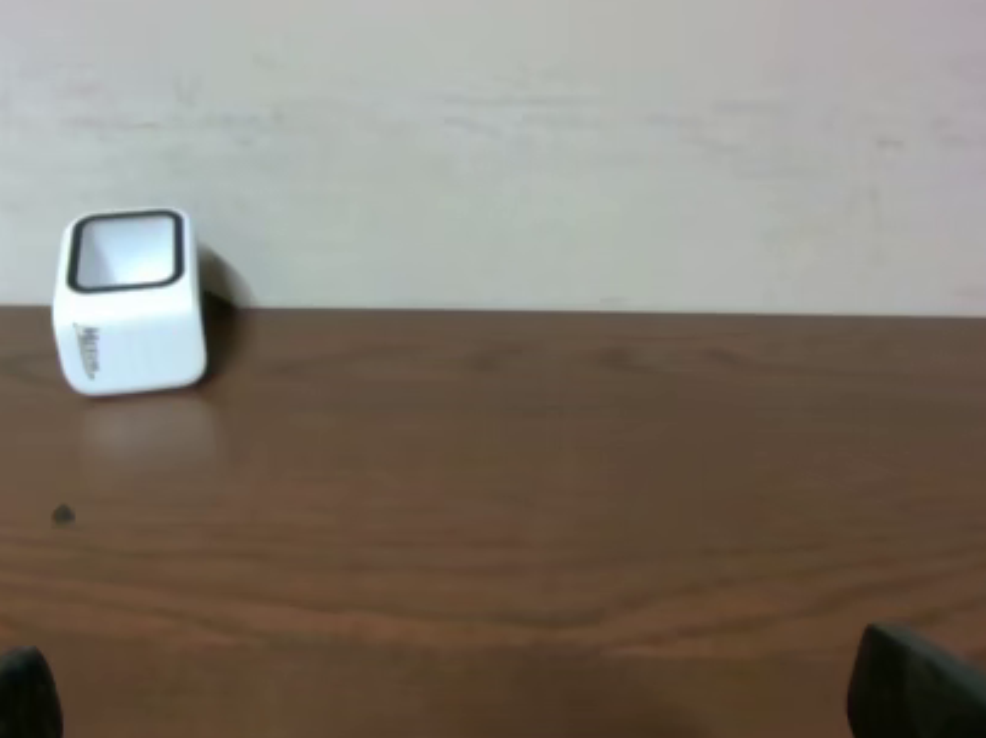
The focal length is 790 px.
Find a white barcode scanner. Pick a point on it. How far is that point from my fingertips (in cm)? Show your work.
Where the fingertips would meet: at (435, 708), depth ≈ 9.5 cm
White barcode scanner: at (129, 299), depth ≈ 46.9 cm
Ahead = object depth - fingertip depth = 46.9 - 9.5 = 37.4 cm
Right of the fingertips ≈ -18.3 cm
Down from the fingertips ≈ -10.6 cm
Distance = √(ahead² + right² + down²) = √(37.4² + (-18.3)² + (-10.6)²) = 43.0 cm
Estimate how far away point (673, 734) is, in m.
0.28
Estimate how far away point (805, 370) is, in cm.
51.5
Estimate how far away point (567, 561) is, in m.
0.36
